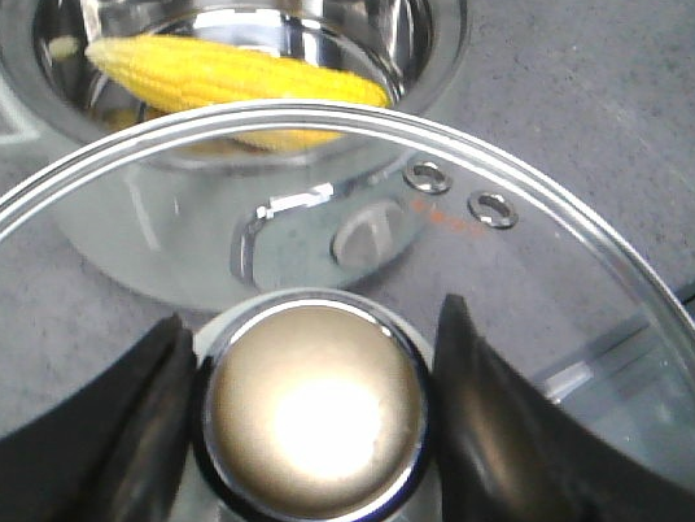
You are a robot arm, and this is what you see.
Find the distance between the spot at pixel (429, 278) and the camera.
(a) 23.2 cm (b) 39.4 cm (c) 114.0 cm (d) 67.0 cm
(b)
Check if the spot at pixel (257, 159) is closer to camera than the spot at pixel (158, 57).
(a) Yes (b) No
(a)
distance camera the spot at pixel (69, 286)
(a) 61.7 cm (b) 169.4 cm (c) 37.3 cm (d) 102.3 cm
(c)
